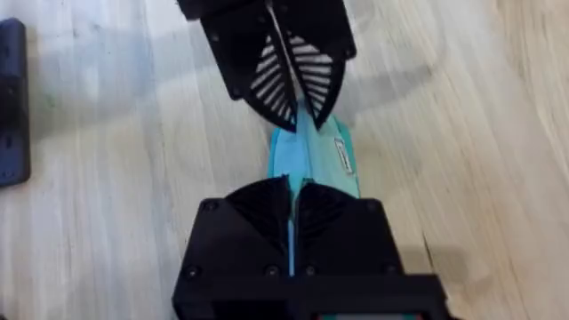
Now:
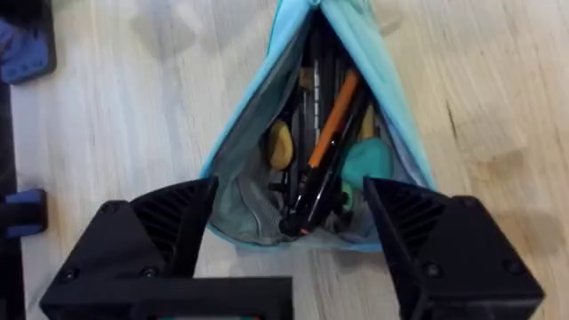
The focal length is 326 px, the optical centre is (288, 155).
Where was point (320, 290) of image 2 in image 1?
out of view
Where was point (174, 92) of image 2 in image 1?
[164, 210]
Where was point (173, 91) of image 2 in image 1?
[163, 209]
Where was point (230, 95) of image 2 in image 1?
hidden
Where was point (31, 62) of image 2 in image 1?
[2, 172]
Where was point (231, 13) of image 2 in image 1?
[224, 137]
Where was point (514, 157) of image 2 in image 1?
[481, 285]
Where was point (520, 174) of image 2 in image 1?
[487, 300]
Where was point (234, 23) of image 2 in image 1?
[227, 147]
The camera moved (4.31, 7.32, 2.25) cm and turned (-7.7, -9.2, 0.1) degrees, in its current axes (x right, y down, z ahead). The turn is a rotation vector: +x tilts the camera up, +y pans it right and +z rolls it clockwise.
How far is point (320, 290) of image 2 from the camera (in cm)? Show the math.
Same point in image 1: out of view, so can't triangulate
Depth ~ 26.7 cm
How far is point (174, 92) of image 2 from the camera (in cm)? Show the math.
Same point in image 1: (164, 210)
Lens distortion: small
Without the rotation = (164, 210) rotated by (7.7, 9.2, -0.1) degrees = (222, 164)
Shift in y = 164 - 92 = 72 px
Pixels from centre = 164 - 155 = 9 px
Depth = (focal length * move down - pixels from centre * move ahead) / shift = (326 * 7.32 - 9 * 2.25) / 72 = (2386.32 - 20.25) / 72 = 2366.07 / 72 = 32.9 cm
